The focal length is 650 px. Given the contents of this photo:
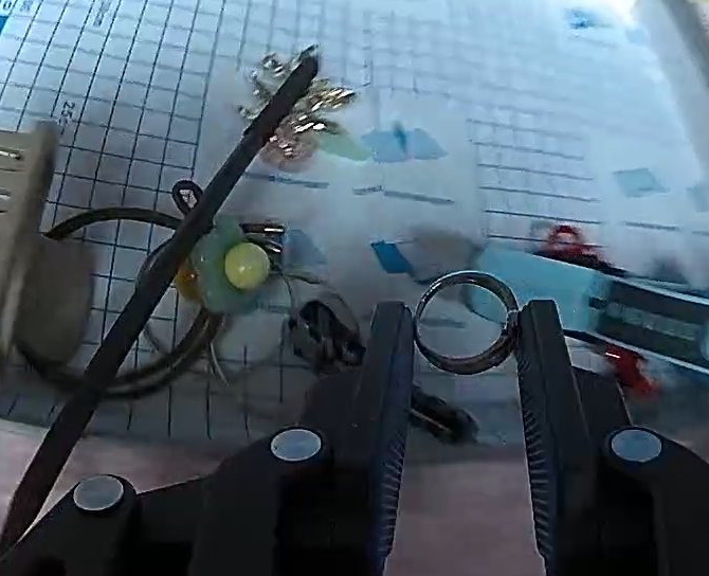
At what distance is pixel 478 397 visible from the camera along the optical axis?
184mm

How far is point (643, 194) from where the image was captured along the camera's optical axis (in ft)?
0.78

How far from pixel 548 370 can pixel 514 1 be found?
234 millimetres

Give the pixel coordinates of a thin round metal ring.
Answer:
[466, 321]

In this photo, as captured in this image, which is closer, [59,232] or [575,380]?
[575,380]

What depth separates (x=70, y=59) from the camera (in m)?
0.19

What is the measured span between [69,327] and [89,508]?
0.311 ft

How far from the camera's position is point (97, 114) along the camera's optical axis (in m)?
0.19

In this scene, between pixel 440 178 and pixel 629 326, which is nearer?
pixel 629 326

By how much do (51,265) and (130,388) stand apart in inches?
1.58

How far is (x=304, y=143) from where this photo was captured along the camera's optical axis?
20.4 centimetres

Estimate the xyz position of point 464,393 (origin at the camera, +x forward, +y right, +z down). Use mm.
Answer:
(183, 30, 31)

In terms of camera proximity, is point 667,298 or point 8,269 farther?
point 667,298

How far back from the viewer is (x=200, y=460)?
0.499 ft

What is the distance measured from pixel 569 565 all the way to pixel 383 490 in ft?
0.08

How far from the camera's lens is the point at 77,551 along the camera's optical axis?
2.71 inches

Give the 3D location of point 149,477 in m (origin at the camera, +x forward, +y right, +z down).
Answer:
(0.147, -0.050, 0.047)

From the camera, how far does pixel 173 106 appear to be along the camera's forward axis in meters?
0.20
